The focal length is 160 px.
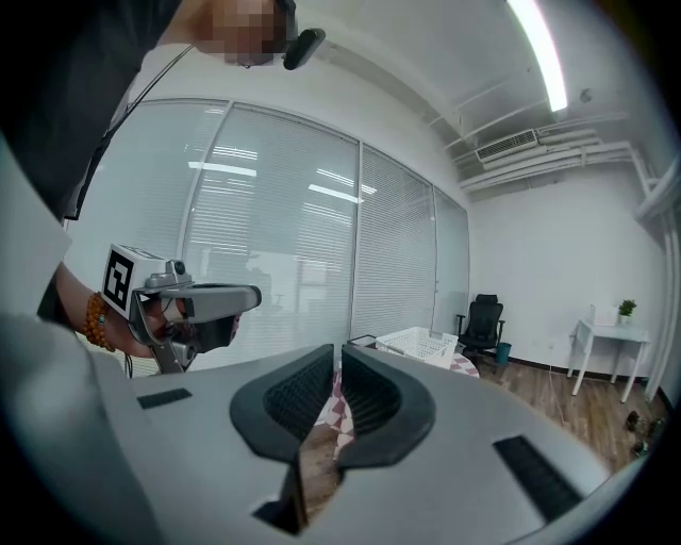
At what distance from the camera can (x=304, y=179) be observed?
3.250 ft

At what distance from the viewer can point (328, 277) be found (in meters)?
1.072

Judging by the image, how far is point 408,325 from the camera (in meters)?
1.441

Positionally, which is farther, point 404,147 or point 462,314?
point 462,314

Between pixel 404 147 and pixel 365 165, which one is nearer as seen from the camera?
pixel 365 165

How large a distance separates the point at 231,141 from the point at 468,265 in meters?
3.173

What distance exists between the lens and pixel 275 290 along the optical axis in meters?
0.913

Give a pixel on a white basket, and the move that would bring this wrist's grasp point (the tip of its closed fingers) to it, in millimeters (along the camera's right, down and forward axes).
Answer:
[422, 344], offset (465, 358, 670)

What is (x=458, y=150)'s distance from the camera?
2.007m

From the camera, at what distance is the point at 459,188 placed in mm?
2084

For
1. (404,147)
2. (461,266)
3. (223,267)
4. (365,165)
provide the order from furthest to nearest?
(461,266)
(404,147)
(365,165)
(223,267)

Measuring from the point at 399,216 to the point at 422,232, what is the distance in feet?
1.213

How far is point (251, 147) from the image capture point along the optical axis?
0.813 meters

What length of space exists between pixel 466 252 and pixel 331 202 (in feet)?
7.487

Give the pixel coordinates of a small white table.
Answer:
(609,339)

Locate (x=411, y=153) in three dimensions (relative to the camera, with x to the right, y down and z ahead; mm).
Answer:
(825, -1323, 1523)

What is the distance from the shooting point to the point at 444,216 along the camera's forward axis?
5.846ft

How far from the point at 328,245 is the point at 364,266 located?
0.326 meters

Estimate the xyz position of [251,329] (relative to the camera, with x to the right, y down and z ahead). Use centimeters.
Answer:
(-51.2, 35.3, 84.5)
